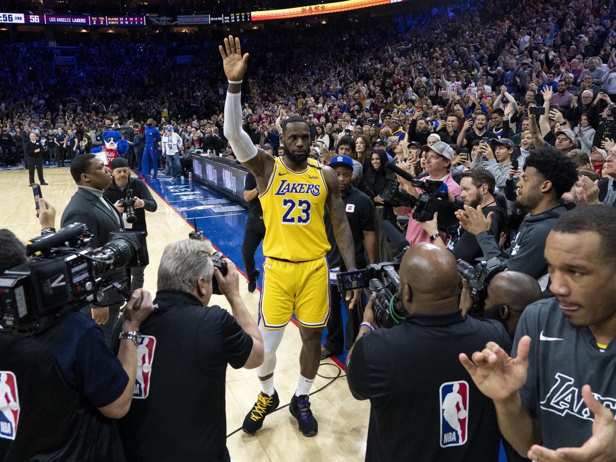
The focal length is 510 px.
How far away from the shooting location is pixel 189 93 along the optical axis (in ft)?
100

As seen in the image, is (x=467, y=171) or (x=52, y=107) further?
(x=52, y=107)

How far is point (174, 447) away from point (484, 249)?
81.7 inches

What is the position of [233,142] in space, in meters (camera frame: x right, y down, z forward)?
(-0.52, -0.62, 3.57)

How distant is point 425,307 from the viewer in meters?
1.92

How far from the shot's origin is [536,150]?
10.2ft

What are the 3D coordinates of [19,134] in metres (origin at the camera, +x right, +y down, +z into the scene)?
(-12.30, -4.09, 22.00)

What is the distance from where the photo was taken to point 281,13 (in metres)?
31.3

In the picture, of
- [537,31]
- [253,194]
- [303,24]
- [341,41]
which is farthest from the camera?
[303,24]

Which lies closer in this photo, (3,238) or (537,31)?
(3,238)

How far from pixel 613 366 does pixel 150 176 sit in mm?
18174

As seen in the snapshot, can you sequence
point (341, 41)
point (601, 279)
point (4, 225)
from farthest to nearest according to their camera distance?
point (341, 41), point (4, 225), point (601, 279)

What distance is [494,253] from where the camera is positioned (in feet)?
10.1

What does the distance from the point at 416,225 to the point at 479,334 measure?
7.44 ft

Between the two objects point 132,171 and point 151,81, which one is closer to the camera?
point 132,171

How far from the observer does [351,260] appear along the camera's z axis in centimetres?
394

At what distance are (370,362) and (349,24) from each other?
3006 centimetres

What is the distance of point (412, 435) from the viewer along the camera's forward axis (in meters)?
1.91

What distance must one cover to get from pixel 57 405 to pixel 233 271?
0.94 metres

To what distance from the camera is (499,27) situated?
16.1 m

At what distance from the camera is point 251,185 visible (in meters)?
6.48

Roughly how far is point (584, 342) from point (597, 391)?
5.9 inches

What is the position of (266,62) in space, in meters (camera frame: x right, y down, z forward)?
(-2.55, -10.29, 31.22)
